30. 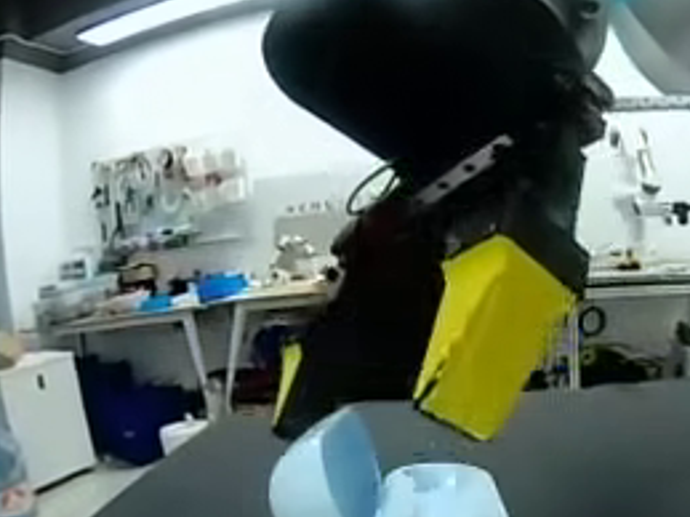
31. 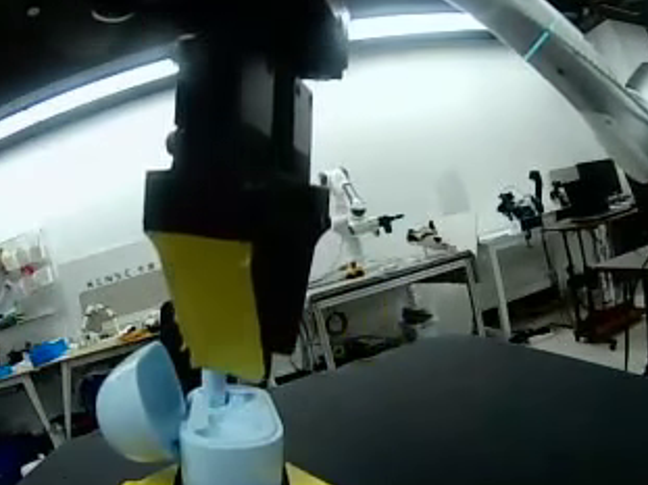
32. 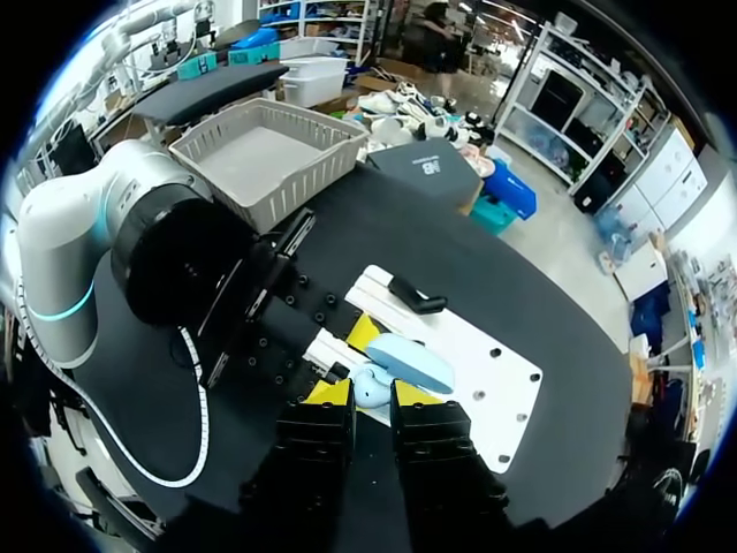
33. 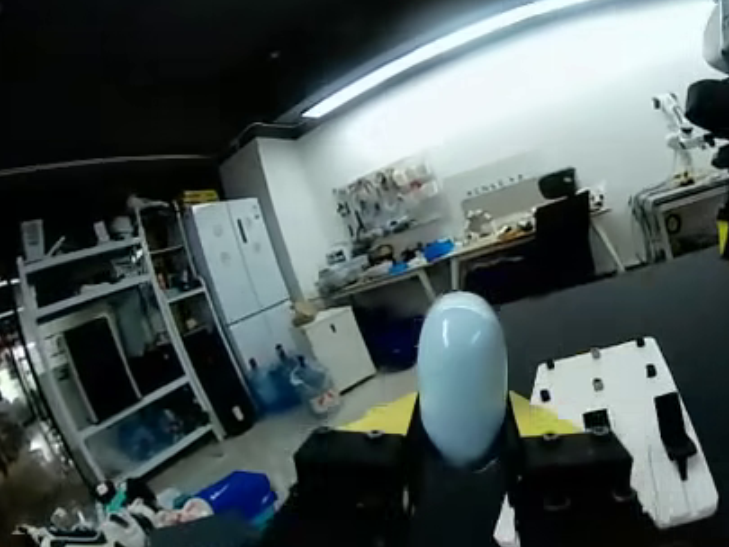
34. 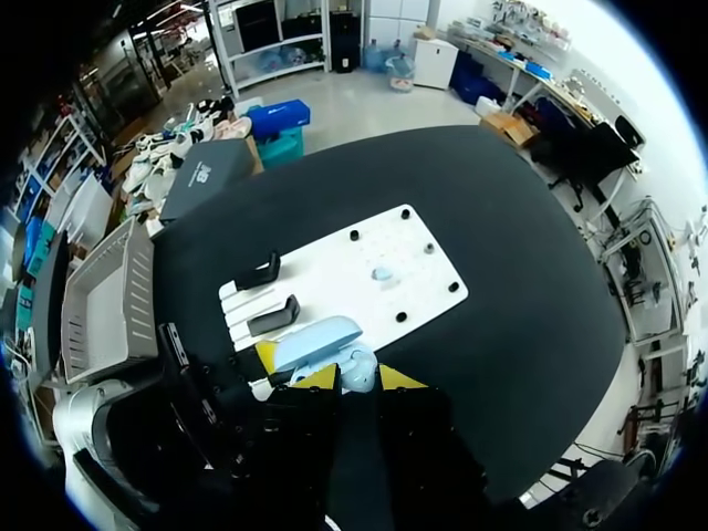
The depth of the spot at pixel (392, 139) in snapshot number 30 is 0.20 meters.
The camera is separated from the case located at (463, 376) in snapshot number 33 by 0.09 meters.
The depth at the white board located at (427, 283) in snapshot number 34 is 0.29 meters.
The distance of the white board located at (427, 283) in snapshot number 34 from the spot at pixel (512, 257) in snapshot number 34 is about 0.16 meters.
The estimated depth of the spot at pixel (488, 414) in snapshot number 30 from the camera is 0.11 meters.
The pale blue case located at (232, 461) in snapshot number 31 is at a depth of 0.09 meters.
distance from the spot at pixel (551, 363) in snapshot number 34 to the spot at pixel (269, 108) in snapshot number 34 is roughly 1.53 meters
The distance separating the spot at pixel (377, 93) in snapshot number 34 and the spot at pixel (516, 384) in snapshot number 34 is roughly 2.52 meters.
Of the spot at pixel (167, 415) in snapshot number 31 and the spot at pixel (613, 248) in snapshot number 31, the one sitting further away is the spot at pixel (613, 248) in snapshot number 31.
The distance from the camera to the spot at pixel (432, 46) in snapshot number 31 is 3.58 meters.
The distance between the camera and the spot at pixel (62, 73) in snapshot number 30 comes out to 3.71 meters.
